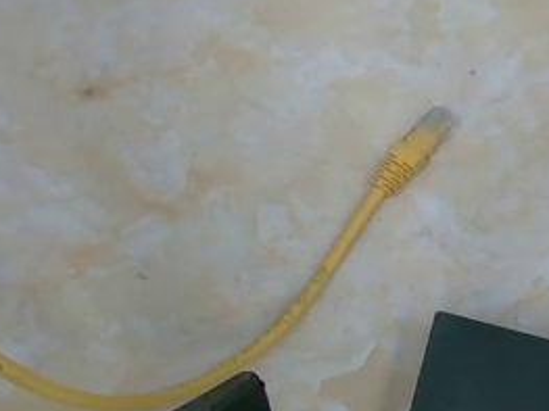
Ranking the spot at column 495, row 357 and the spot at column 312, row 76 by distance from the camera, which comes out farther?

The spot at column 312, row 76

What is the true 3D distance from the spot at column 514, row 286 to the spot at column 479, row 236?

1.0 in

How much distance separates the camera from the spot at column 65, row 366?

14.7 in

